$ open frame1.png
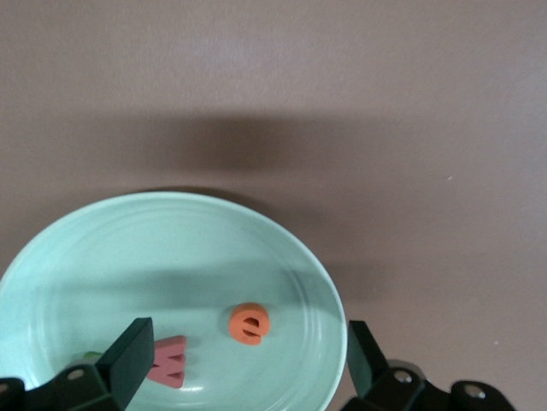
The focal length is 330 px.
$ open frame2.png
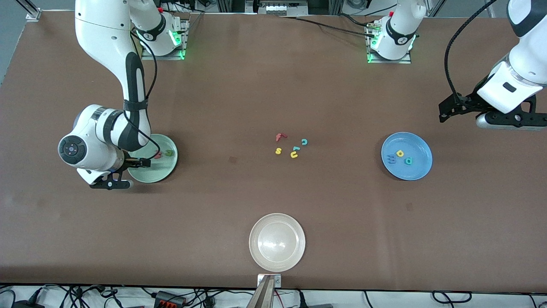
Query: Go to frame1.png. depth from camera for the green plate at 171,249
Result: Roughly 192 millimetres.
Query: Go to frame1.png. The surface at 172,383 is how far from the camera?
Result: Roughly 212 millimetres.
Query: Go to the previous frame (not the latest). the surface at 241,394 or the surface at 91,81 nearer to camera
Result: The surface at 91,81.
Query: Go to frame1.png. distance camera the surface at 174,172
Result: Roughly 185 millimetres.
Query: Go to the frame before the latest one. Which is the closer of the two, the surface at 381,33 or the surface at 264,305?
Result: The surface at 381,33.
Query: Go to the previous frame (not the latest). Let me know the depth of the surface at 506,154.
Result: Roughly 194 millimetres.
